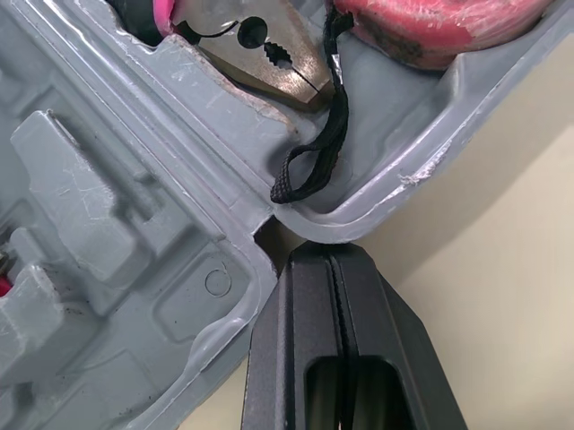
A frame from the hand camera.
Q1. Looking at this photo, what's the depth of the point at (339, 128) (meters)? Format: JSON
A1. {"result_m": 0.092}

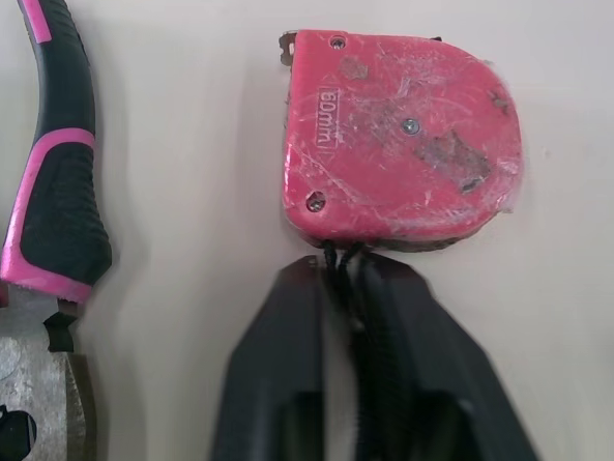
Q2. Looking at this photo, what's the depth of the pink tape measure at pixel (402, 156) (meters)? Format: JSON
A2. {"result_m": 0.096}

